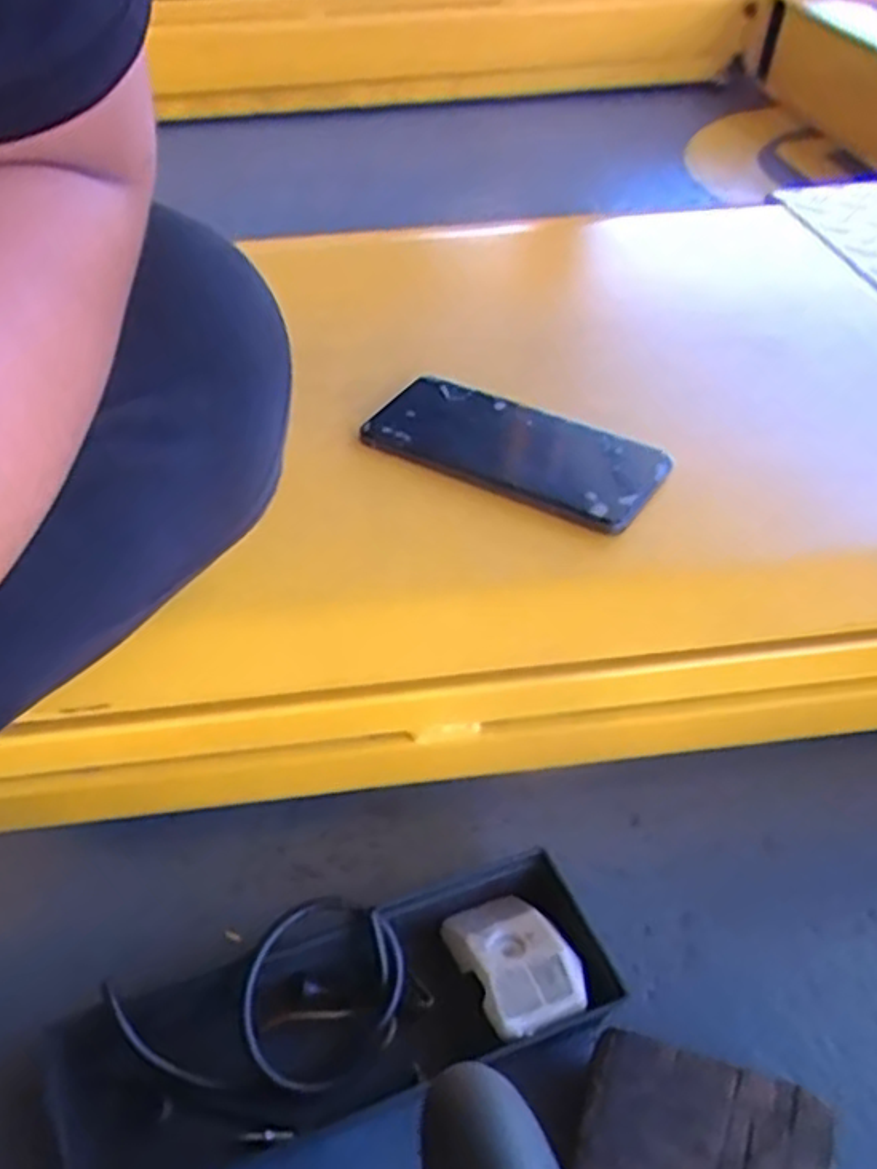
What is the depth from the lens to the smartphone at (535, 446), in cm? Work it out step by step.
Opposite edges: (377, 410), (650, 500)
Actual size parallel to the image plane: about 16.5 cm
Apparent size = sqrt((650 - 377)^2 + (500 - 410)^2) = 287 px
Focal length: about 900 px
Distance from the camera = focal length * actual size / apparent size = 900 * 16.5 / 287 = 51.7 cm
